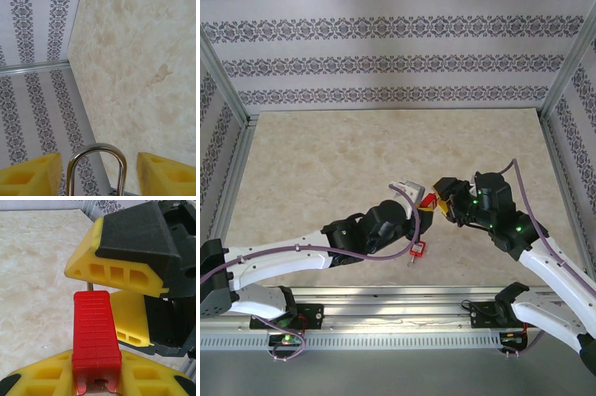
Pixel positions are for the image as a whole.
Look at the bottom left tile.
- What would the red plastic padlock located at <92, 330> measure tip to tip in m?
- 0.046 meters
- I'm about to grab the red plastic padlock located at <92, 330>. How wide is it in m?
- 0.020 meters
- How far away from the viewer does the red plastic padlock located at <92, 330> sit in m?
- 0.075 meters
